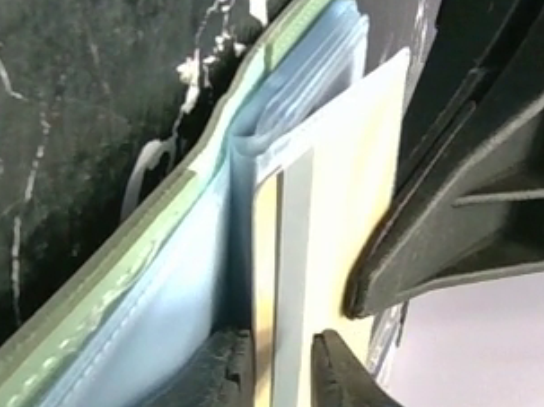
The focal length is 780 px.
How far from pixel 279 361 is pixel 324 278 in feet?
0.065

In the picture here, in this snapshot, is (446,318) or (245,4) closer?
(245,4)

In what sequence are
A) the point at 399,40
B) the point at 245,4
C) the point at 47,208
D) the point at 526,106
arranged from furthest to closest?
the point at 399,40, the point at 526,106, the point at 245,4, the point at 47,208

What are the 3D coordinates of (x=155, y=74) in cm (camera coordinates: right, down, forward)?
(-1.6, -1.8, 11.0)

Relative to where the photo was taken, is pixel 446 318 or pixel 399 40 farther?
pixel 446 318

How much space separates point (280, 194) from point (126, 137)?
0.035 m

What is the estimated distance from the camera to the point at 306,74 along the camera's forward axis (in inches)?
5.92

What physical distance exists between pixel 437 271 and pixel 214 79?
0.298 ft

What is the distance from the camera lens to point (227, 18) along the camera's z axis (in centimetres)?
13.2

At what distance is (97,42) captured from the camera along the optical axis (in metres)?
0.094

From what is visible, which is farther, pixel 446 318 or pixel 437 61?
pixel 446 318

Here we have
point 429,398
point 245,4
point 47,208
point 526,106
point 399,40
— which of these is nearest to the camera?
point 47,208

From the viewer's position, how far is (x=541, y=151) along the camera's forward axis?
21.0 centimetres

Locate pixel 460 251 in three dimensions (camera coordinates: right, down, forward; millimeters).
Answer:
(50, 13, 202)

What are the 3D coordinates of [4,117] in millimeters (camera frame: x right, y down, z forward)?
(-27, -9, 79)

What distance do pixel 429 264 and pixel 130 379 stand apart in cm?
10.6

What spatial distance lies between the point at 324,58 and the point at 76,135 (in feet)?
0.250

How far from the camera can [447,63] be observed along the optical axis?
0.634ft

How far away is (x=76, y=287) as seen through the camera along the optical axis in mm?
94

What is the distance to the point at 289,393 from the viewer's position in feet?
0.513

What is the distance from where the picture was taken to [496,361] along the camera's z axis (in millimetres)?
722

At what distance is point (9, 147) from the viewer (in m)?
0.081

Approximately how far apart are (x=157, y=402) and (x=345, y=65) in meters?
0.091
